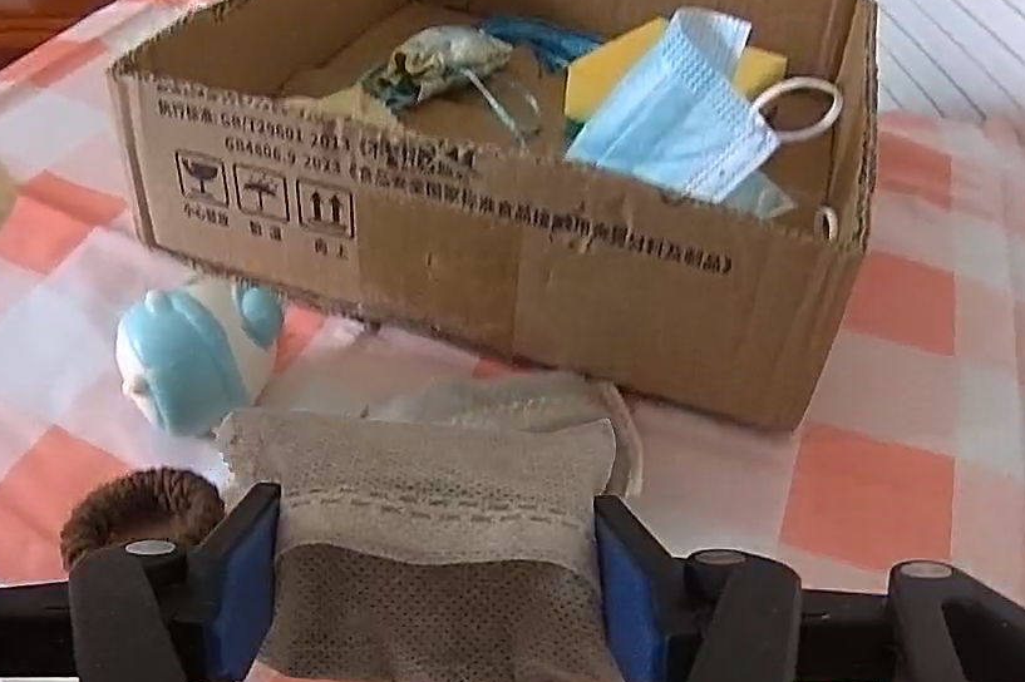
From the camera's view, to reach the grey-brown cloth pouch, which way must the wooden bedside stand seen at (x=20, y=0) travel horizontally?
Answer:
right
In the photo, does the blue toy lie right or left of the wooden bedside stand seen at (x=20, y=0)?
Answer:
right
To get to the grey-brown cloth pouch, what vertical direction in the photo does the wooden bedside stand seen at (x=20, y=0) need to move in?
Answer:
down
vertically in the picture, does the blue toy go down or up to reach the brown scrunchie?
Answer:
down
